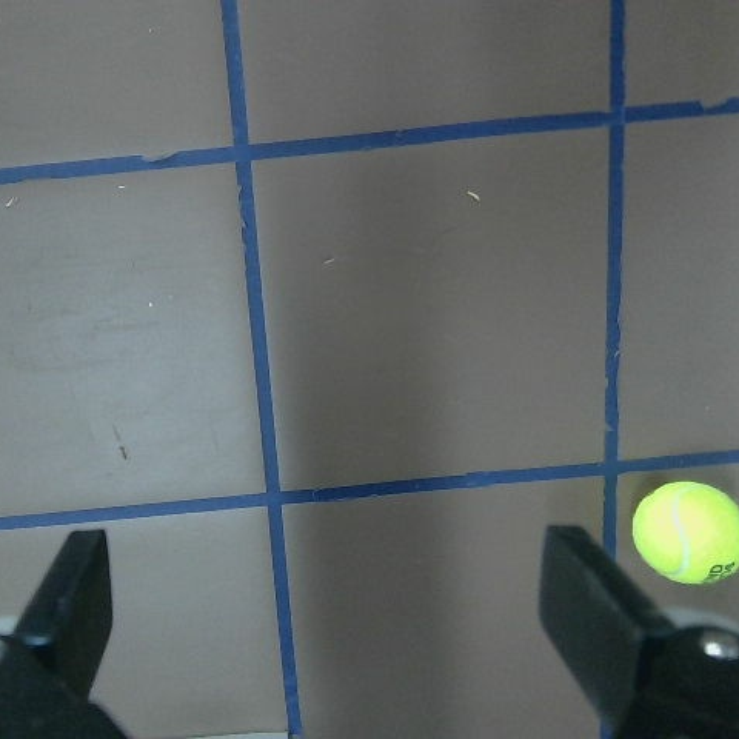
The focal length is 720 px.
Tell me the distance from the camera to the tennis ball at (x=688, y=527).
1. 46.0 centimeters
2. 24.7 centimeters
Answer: 1.
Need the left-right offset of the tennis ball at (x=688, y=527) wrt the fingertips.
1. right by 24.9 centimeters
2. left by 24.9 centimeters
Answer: 1.
